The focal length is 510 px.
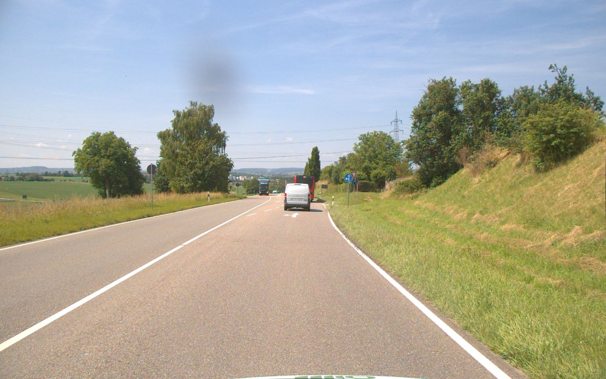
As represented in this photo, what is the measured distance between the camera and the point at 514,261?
11042 mm

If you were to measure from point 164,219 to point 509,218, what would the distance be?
14969 mm

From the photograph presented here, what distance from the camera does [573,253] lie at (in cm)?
1067

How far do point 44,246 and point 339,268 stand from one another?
7.74 metres

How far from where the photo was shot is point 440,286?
288 inches

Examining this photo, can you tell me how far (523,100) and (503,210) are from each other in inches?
1463

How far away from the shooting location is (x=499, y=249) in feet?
41.9

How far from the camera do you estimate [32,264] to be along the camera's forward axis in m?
9.77

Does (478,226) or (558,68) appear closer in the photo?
(478,226)

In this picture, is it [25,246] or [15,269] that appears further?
[25,246]

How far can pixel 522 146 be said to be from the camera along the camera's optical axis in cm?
2088

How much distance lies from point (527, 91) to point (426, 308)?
49148mm

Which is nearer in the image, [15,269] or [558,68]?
[15,269]

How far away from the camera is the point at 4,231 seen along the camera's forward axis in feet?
46.7

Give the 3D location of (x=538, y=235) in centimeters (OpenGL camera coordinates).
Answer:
(577, -116, -1277)

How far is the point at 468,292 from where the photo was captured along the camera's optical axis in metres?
6.64

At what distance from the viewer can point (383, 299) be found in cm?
714

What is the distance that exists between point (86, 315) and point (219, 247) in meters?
7.02

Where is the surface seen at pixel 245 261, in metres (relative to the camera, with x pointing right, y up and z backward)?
(-1.31, -1.50, -10.61)

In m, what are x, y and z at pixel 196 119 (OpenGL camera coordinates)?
(-17.38, 10.01, -79.56)

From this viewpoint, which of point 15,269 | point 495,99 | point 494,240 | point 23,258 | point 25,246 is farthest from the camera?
point 495,99

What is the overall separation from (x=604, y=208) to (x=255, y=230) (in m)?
11.0

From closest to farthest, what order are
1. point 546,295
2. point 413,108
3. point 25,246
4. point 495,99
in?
point 546,295
point 25,246
point 495,99
point 413,108
